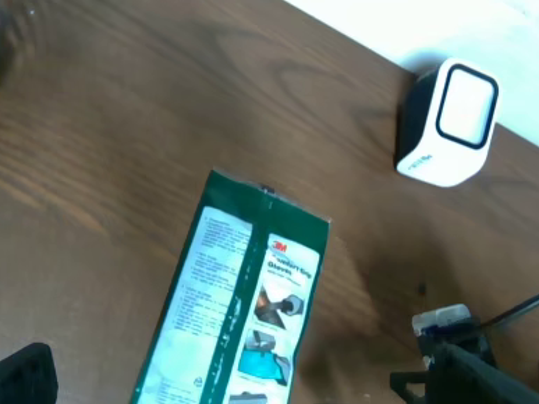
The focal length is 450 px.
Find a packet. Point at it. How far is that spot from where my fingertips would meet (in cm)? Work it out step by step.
Where the fingertips would meet: pixel (233, 369), depth ≈ 9.5 cm
Packet: pixel (209, 401), depth ≈ 37.9 cm
Forward = object depth - fingertip depth = 37.9 - 9.5 = 28.4 cm
Right of the fingertips ≈ -2.3 cm
Down from the fingertips ≈ 12.8 cm
Distance = √(forward² + right² + down²) = √(28.4² + (-2.3)² + 12.8²) = 31.2 cm
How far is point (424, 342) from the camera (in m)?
0.32
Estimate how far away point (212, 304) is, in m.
0.41
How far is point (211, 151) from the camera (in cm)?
46.2
